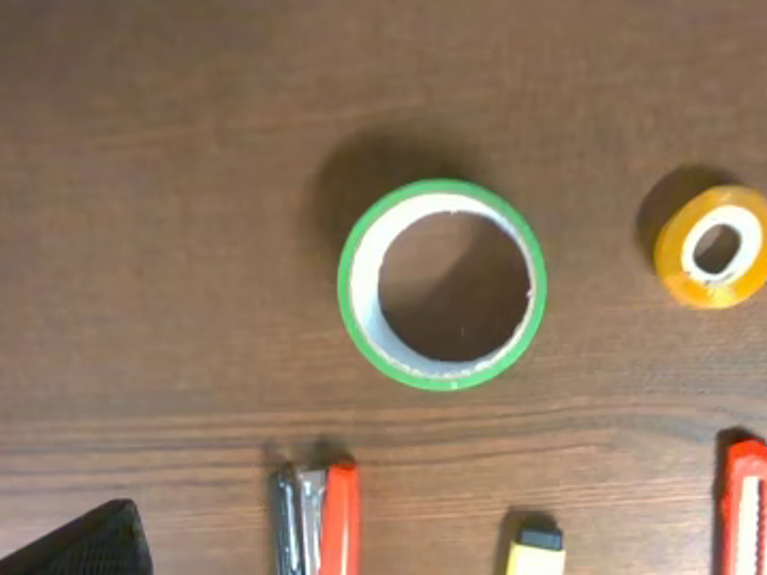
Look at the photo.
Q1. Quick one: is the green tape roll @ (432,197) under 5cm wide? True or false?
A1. false

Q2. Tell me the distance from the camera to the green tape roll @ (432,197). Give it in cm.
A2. 30.2cm from the camera.

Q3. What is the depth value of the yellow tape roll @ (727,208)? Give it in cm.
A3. The yellow tape roll @ (727,208) sits about 31.9cm away.

